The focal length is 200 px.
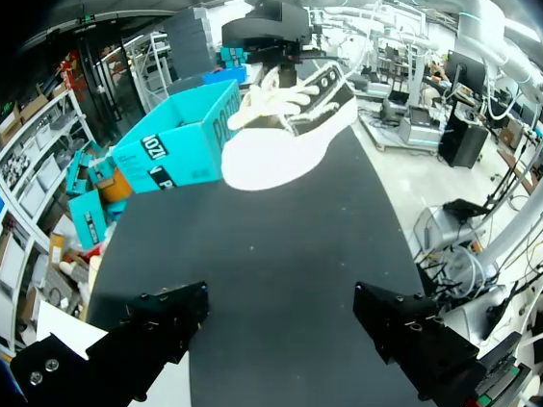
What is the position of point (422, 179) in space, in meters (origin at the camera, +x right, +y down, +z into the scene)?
(1.304, -0.232, 1.413)

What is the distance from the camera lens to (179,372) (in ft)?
0.61

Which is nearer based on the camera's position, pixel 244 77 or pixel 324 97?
pixel 324 97

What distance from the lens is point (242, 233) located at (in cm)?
37.2

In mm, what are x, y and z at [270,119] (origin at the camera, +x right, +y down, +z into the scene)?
(-2, -84, 192)

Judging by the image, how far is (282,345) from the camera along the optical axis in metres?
0.23

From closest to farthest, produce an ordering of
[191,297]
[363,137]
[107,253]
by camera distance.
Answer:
[191,297] → [107,253] → [363,137]

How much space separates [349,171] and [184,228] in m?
0.39

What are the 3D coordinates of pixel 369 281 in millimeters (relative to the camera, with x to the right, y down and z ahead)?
(153, 121, 276)

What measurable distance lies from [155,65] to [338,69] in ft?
12.58

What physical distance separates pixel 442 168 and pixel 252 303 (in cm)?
217.2

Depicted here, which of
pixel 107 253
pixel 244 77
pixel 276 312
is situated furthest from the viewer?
pixel 244 77

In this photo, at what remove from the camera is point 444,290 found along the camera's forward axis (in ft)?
2.24

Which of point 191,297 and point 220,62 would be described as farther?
point 220,62

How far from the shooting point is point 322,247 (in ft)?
1.08

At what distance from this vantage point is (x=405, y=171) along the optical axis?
148.8 centimetres

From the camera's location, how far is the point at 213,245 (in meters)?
0.36

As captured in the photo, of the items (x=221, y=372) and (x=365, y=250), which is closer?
(x=221, y=372)

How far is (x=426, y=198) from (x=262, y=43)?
163.9cm

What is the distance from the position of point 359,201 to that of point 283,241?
0.581 ft

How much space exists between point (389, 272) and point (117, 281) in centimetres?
53.0

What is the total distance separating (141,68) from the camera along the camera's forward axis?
2.37 metres

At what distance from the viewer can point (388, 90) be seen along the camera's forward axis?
93.34 inches
